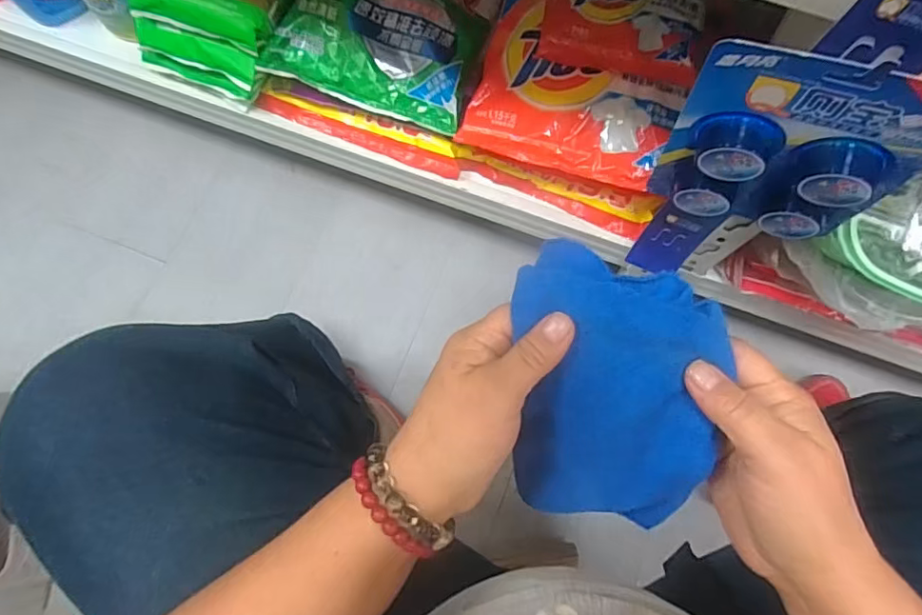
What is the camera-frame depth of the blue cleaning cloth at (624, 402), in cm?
29.9
